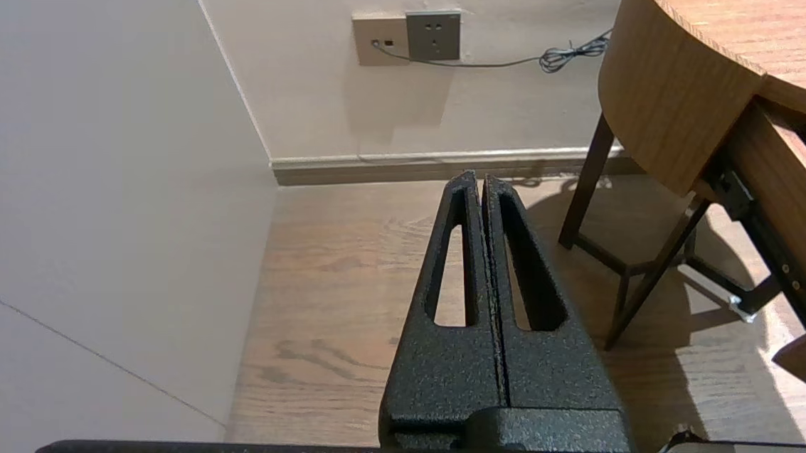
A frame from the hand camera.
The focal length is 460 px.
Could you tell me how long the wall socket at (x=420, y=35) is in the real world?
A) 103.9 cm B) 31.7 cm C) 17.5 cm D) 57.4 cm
C)
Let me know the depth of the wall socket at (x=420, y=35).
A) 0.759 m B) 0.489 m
A)
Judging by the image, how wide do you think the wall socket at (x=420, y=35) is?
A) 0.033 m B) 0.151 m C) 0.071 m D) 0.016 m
C)
